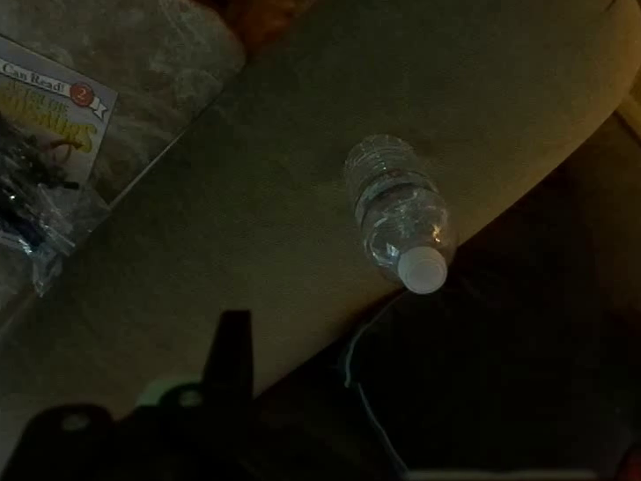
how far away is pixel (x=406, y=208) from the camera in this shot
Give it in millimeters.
Roughly 423 mm
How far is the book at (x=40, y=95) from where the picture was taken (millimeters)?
Roughly 690 mm
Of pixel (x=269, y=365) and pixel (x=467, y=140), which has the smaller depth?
Pixel (x=467, y=140)
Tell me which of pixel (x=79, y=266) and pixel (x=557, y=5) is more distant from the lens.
Pixel (x=79, y=266)
